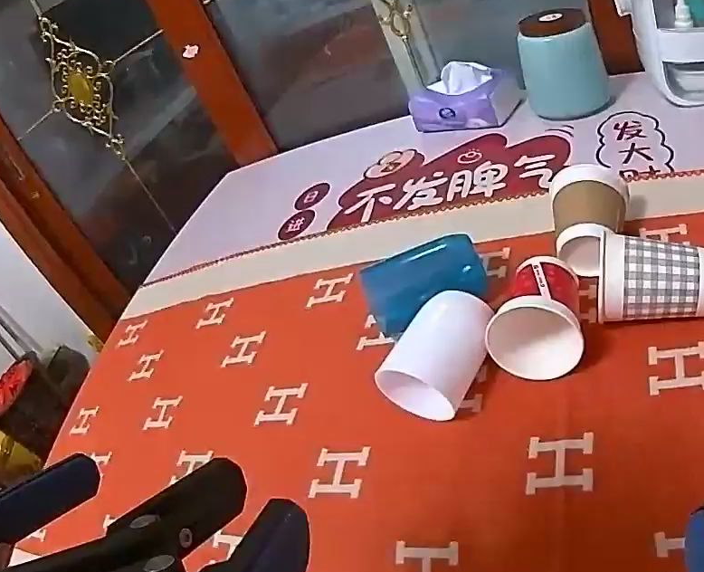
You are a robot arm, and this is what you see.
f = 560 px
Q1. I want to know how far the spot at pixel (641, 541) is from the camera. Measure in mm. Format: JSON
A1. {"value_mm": 301}

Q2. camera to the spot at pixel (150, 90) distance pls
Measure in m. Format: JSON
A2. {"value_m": 1.194}

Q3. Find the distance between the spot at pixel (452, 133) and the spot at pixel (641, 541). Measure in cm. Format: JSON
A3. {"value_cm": 70.6}

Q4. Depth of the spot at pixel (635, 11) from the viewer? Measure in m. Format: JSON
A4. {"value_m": 0.680}

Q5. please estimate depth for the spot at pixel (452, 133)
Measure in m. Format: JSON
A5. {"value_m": 0.869}

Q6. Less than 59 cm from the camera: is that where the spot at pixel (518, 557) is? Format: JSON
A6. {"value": true}

